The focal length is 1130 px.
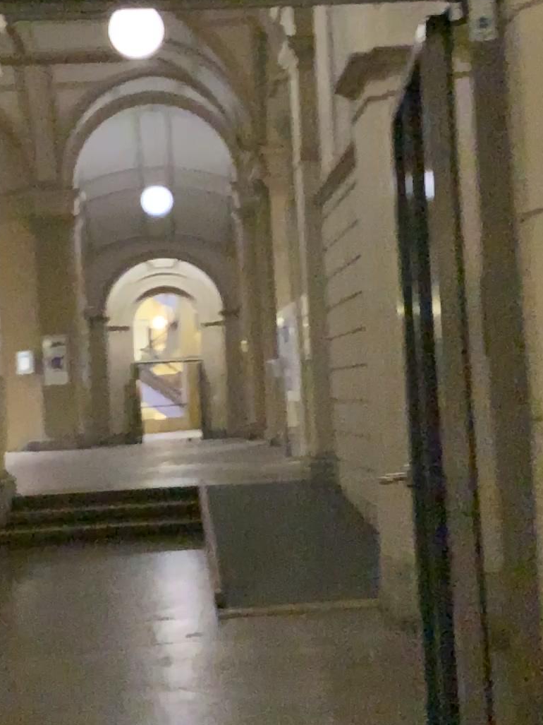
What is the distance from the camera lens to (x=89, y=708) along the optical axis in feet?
15.1

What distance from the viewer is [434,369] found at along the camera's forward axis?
2.79 m

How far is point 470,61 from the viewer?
244cm

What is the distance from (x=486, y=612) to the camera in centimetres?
245

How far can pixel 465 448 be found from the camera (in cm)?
272
